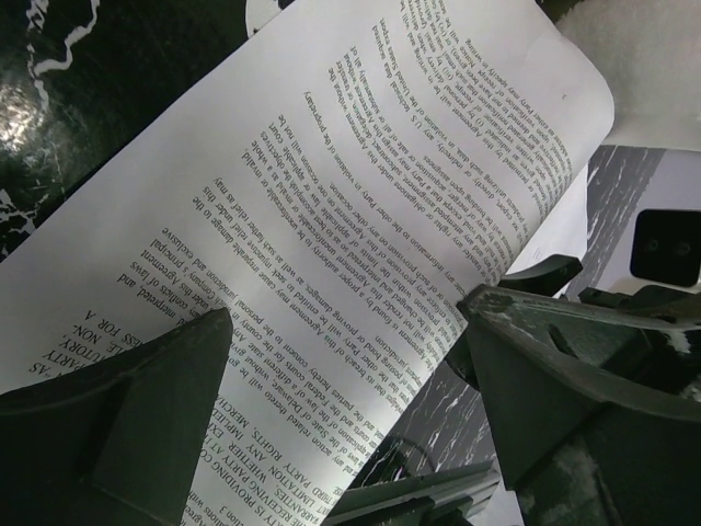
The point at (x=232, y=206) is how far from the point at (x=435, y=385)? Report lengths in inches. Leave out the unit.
10.1
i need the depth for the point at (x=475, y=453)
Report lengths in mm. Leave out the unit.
550
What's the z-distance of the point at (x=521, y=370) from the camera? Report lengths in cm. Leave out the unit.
10.3
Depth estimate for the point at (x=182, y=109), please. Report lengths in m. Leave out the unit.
0.113
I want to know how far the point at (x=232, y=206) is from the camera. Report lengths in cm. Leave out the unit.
13.5
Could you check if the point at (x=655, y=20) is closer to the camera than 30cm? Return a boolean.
true
